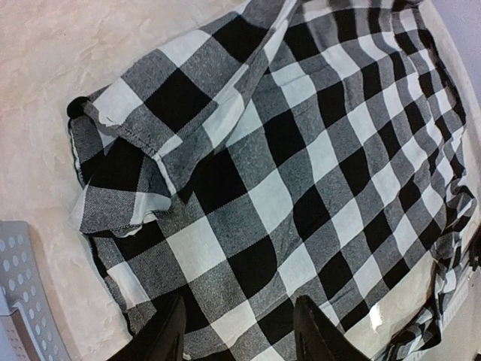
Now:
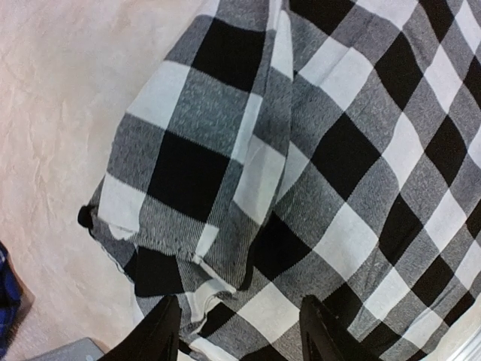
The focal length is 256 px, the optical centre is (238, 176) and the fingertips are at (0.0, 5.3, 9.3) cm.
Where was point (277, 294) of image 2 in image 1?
[207, 229]
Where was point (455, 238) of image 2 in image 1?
[355, 244]
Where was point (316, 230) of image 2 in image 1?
[254, 176]
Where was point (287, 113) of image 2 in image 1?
[257, 82]
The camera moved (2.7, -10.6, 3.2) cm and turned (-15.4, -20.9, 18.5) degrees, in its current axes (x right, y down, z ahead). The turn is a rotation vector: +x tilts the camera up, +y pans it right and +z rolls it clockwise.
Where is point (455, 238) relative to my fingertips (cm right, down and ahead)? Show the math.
Same point in image 1: (355, 244)
Lens distortion: too large to triangulate
Depth ≈ 16.9 cm
Right of the camera ≈ 19.6 cm
Down from the camera ≈ 5.6 cm
Offset = (right, down, depth) − fingertips = (19.6, 5.6, 16.9) − (0.0, 5.3, 9.3) = (19.6, 0.3, 7.6) cm
Is that point where the fingertips would close? no
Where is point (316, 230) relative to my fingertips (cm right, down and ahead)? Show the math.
Same point in image 1: (254, 176)
Lens distortion: small
Corrected for the turn = (254, 176) rotated by (15.4, 20.9, -18.5) degrees = (343, 80)
Disparity in y = 80 − 230 = -150 px
Pixels from centre = 80 − 176 = -96 px
Depth = (focal length × move down − pixels from centre × move ahead) ÷ disparity = (256 × (-10.6) − (-96) × 3.2) ÷ (-150) = (-2713.6 − (-307.2)) ÷ (-150) = -2406.4 ÷ (-150) = 16.0 cm
Right of the camera ≈ 5.0 cm
Down from the camera ≈ 3.5 cm
Offset = (right, down, depth) − fingertips = (5.0, 3.5, 16.0) − (0.0, 5.3, 9.3) = (5.0, -1.8, 6.7) cm
Is that point where the fingertips would close? no
